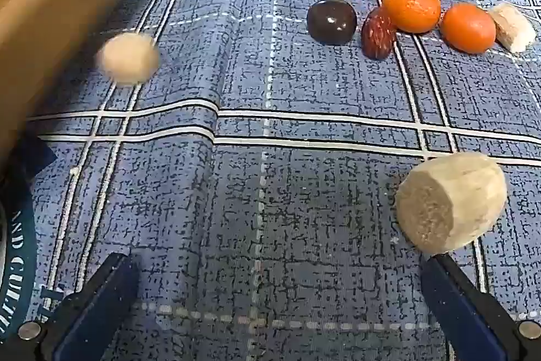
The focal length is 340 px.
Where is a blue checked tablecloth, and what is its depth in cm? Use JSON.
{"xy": [282, 117], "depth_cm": 14.7}
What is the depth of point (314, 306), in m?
0.104
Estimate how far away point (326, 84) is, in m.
0.158
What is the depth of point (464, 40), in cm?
16.6
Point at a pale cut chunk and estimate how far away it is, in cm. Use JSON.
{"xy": [450, 208], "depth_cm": 9.0}
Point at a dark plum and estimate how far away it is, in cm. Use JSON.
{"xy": [332, 21], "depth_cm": 16.4}
